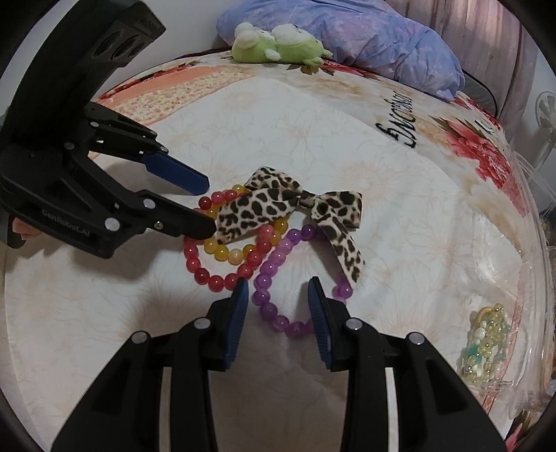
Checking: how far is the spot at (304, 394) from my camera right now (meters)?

0.086 m

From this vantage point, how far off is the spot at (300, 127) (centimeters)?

20.7 cm

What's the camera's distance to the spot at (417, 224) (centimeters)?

14.5 cm

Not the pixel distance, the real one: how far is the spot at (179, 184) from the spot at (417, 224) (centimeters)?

19.1 cm

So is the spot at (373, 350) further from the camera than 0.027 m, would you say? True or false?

True

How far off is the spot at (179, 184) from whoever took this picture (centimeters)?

15.1 cm

